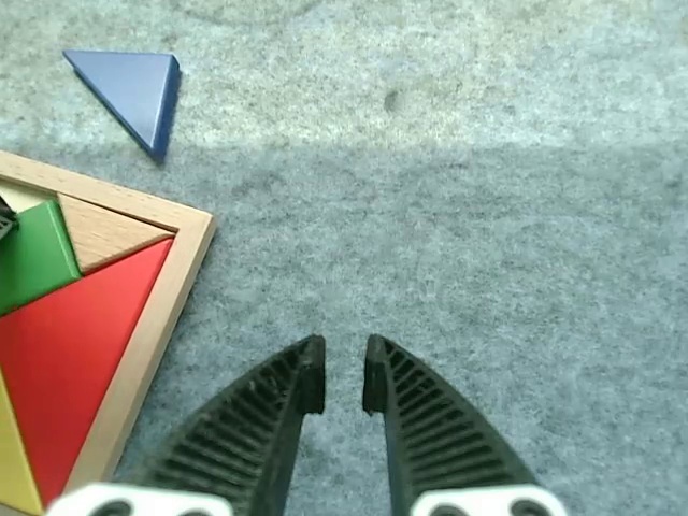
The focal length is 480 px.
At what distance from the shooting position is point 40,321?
0.545 ft

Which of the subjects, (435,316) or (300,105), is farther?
(300,105)

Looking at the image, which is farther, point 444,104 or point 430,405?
point 444,104

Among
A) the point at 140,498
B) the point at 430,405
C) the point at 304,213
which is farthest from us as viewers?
the point at 304,213

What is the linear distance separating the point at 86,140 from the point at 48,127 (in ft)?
0.059

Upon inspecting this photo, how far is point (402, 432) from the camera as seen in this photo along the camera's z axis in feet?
0.312

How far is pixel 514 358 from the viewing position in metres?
0.172

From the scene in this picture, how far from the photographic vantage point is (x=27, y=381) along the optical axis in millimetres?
160

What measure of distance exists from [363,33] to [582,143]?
0.105 meters

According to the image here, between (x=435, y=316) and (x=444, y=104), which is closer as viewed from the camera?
(x=435, y=316)

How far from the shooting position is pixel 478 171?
19.5cm

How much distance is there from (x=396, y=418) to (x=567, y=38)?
195mm

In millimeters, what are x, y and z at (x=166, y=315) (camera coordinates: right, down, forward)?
(-66, 20, 168)

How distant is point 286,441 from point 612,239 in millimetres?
151

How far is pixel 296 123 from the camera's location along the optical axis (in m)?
0.202

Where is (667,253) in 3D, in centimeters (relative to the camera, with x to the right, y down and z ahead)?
(11.8, -0.2, 18.5)

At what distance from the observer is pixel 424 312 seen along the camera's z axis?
17.7cm

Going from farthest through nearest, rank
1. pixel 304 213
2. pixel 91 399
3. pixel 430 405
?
pixel 304 213 > pixel 91 399 > pixel 430 405

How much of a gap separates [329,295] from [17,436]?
11.1 cm

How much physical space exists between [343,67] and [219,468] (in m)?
0.176

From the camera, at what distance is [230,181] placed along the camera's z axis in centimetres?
19.3

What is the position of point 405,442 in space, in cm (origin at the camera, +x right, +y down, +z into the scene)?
(0.9, 3.5, 9.3)

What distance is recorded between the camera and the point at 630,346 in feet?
0.568
